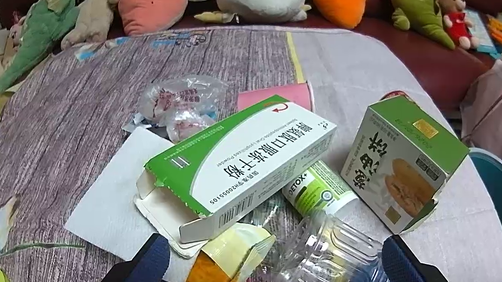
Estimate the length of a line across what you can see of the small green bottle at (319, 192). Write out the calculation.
Physical size: about 5.0 cm
Edge pixels: (297, 211), (340, 177)
Size in pixels = sqrt((340 - 297)^2 + (211 - 177)^2) = 55 px
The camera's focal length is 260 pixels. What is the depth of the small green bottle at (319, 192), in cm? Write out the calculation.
Depth = focal length * physical size / size in pixels = 260 * 5.0 / 55 = 23.6 cm
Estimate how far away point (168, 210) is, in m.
0.170
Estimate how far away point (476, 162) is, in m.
0.451
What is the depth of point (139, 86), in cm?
39.0
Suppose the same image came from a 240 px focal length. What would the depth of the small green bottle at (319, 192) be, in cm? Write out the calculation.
Depth = focal length * physical size / size in pixels = 240 * 5.0 / 55 = 21.8 cm
